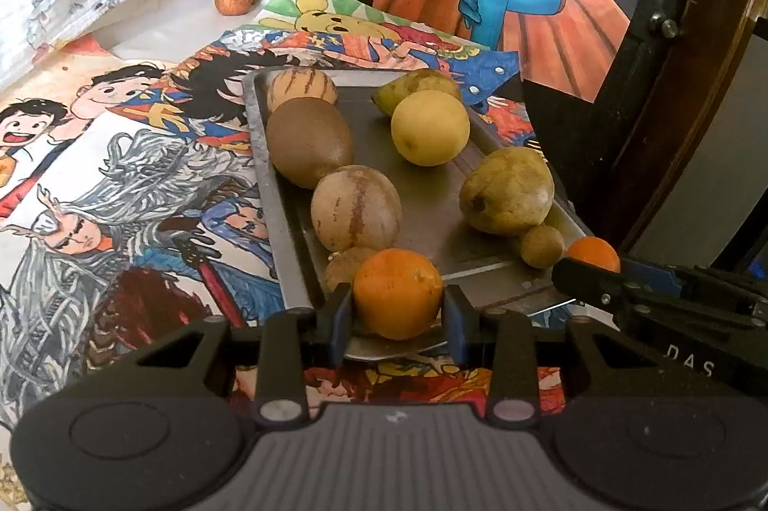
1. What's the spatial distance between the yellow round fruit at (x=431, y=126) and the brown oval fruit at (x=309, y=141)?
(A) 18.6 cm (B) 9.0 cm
B
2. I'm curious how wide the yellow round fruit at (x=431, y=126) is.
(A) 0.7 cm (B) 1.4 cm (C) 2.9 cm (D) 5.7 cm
D
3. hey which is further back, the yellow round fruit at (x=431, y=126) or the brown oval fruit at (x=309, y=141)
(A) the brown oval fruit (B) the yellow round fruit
B
